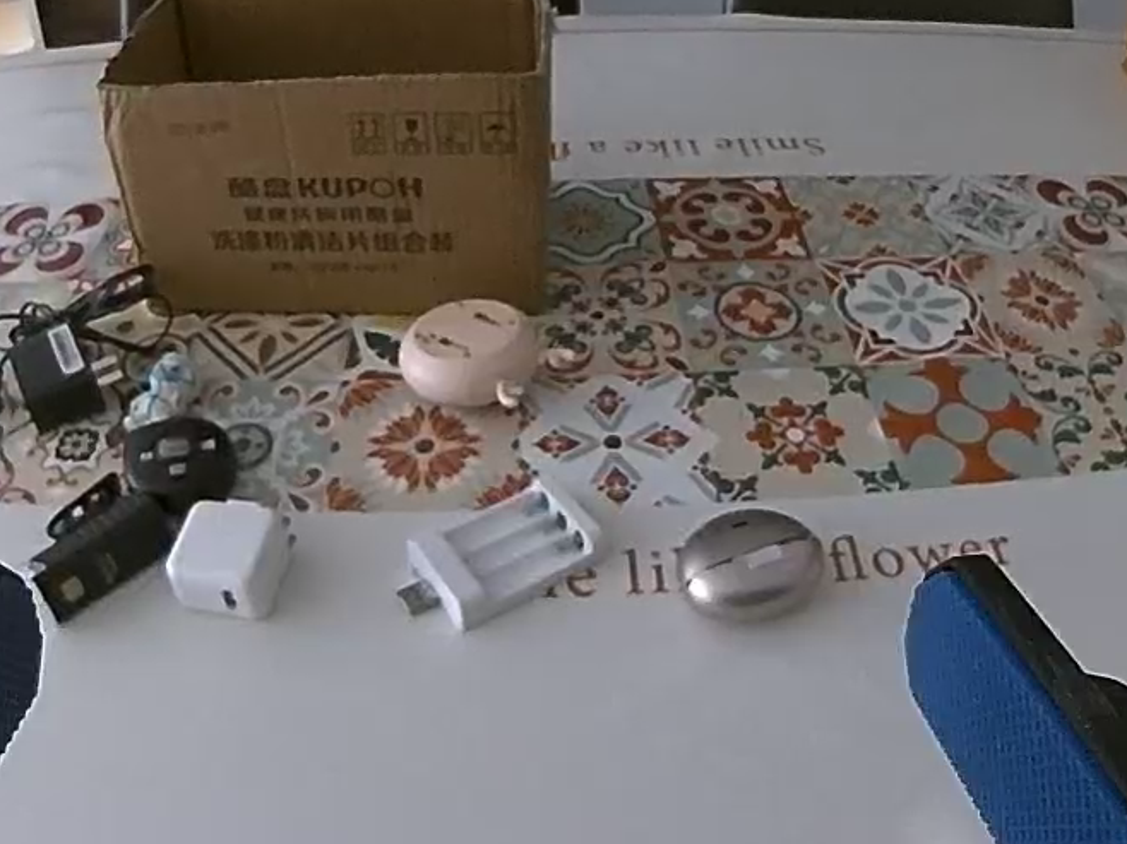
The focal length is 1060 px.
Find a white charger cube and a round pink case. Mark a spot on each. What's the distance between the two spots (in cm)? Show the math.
White charger cube: pixel (228, 560), depth ≈ 42.3 cm
Round pink case: pixel (468, 355), depth ≈ 51.2 cm
Difference in the image plane ≈ 12.8 cm
Depth difference = 51.2 - 42.3 = 8.9 cm
Total distance = √(difference in the image plane² + depth difference²) = √(12.8² + 8.9²) = 15.6 cm
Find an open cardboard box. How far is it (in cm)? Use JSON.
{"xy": [336, 158], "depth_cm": 53.2}
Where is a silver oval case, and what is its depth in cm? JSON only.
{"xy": [747, 565], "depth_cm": 40.8}
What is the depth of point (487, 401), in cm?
51.4
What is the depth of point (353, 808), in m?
0.356
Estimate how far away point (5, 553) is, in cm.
46.1
